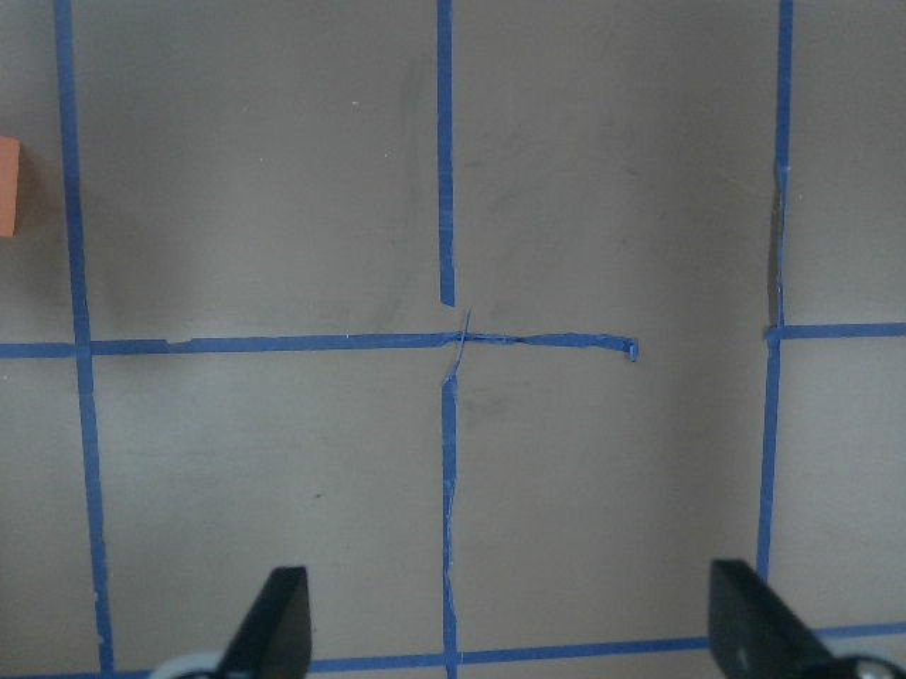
Query: How far is it from the fingertips to the orange block at [7, 144]? I need it in mm.
Result: 425mm.
